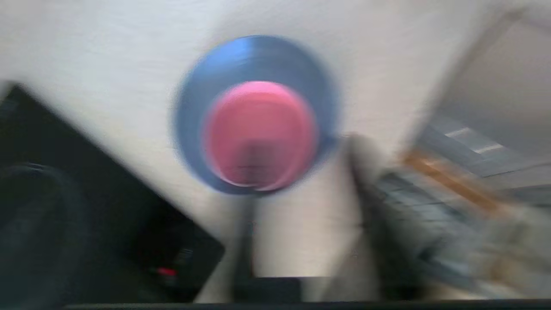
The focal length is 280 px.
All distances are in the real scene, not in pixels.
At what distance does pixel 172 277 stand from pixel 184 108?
0.203 m

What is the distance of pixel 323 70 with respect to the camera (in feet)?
1.140

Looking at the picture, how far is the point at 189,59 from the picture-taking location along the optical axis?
38.5 centimetres

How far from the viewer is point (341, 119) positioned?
1.088ft

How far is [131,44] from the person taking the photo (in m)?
0.404

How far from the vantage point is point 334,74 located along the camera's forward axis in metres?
0.345

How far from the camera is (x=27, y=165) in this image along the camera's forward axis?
0.386m

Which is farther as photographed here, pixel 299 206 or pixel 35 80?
pixel 35 80

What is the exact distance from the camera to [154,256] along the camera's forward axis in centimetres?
33.4

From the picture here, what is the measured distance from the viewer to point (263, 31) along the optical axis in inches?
14.72

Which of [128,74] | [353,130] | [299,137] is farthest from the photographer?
[128,74]

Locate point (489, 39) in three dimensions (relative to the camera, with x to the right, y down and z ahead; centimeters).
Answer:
(35.4, -19.7, 45.5)

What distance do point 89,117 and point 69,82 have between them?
6.9 centimetres

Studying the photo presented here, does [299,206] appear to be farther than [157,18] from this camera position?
No

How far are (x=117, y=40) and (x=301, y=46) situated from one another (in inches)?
10.67

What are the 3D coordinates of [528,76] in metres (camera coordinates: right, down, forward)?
(0.440, -0.143, 0.479)

